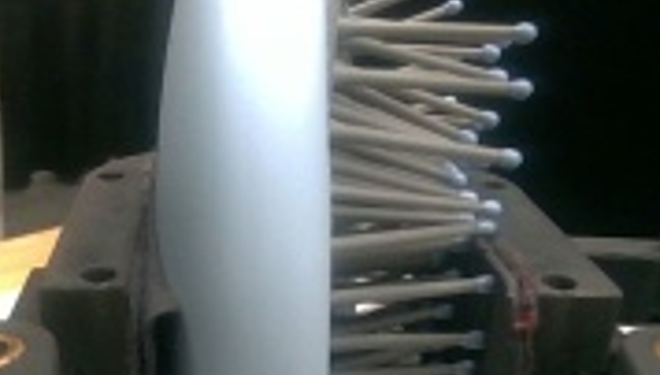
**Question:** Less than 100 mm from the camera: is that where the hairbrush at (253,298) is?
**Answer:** Yes.

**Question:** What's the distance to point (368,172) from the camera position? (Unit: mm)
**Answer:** 103

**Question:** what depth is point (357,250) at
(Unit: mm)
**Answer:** 99

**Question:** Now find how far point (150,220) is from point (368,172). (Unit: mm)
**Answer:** 28

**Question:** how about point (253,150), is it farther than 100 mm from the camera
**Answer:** No.

